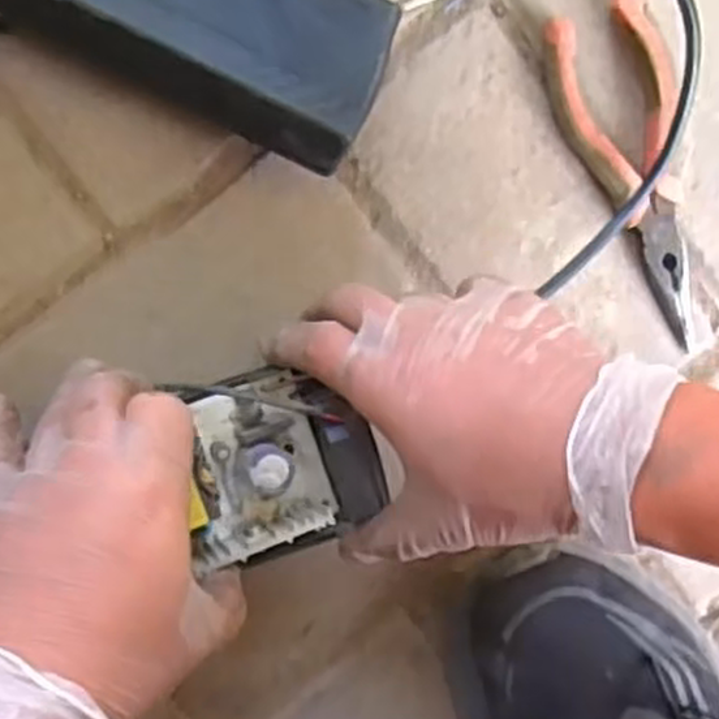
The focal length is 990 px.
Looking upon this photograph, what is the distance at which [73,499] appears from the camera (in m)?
0.30

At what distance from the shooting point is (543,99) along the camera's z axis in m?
0.44

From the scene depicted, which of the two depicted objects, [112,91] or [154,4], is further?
[112,91]

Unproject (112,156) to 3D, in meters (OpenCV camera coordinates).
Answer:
(-0.105, -0.086, 0.413)

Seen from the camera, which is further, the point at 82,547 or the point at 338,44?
the point at 338,44

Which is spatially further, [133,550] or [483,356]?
[483,356]

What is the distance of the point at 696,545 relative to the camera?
0.32 metres

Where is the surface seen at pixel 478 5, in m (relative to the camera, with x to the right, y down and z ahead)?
(0.052, -0.155, 0.436)

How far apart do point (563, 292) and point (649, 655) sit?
6.24 inches

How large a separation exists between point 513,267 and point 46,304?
0.21 metres

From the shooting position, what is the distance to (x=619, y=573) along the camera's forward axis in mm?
445

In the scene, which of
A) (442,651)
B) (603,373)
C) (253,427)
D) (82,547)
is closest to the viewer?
(82,547)

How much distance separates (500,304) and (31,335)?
0.637ft

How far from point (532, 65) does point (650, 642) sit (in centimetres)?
25.2

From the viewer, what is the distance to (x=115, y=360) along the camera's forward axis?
0.42m

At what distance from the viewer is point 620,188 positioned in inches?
17.48

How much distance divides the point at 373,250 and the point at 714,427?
0.17 metres

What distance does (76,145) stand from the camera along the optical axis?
0.41m

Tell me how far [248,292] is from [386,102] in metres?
0.10

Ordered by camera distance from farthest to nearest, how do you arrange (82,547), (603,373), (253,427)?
1. (253,427)
2. (603,373)
3. (82,547)

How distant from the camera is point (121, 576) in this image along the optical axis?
0.978 ft

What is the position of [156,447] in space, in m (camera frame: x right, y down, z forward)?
(-0.066, 0.029, 0.321)

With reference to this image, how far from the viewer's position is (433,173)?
0.44 metres
